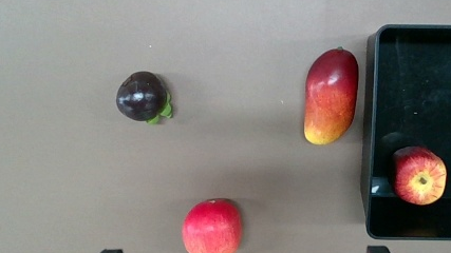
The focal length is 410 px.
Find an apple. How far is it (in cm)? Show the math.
Pixel: (419, 174)
Opposite edges: (419, 147), (419, 205)
Size in pixels = 205 - 147 = 58 px
Actual size ~ 7.1 cm
Distance from the camera = focal length * actual size / size in pixels = 410 * 7.1 / 58 = 50.2 cm
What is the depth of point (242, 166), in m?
0.557
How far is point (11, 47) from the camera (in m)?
0.542
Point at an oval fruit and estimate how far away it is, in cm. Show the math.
Pixel: (331, 96)
Opposite edges: (328, 143), (334, 48)
Size in pixels = sqrt((334 - 328)**2 + (143 - 48)**2) = 95 px
Actual size ~ 11.6 cm
Distance from the camera = focal length * actual size / size in pixels = 410 * 11.6 / 95 = 50.1 cm
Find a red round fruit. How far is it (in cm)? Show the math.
Pixel: (211, 231)
Opposite edges: (182, 231), (242, 231)
Size in pixels = 242 - 182 = 60 px
Actual size ~ 7.7 cm
Distance from the camera = focal length * actual size / size in pixels = 410 * 7.7 / 60 = 52.6 cm
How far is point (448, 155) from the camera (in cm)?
54.6
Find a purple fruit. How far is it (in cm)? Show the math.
Pixel: (141, 96)
Opposite edges: (117, 91), (170, 101)
Size in pixels = sqrt((170 - 117)**2 + (101 - 91)**2) = 54 px
Actual size ~ 6.5 cm
Distance from the camera = focal length * actual size / size in pixels = 410 * 6.5 / 54 = 49.4 cm
